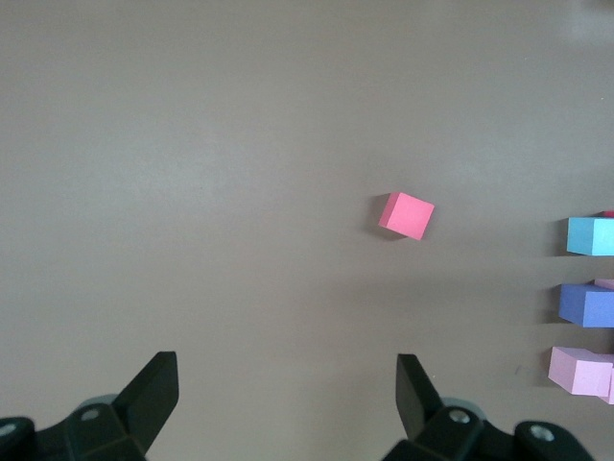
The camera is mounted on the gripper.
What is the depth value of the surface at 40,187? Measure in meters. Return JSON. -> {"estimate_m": 0.63}
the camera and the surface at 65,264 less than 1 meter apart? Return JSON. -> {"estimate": true}
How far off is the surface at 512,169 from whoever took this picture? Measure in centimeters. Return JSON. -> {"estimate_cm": 64}
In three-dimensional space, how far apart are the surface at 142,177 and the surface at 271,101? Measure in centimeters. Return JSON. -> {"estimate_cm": 25}
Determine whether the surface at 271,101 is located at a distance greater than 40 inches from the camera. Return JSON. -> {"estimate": false}
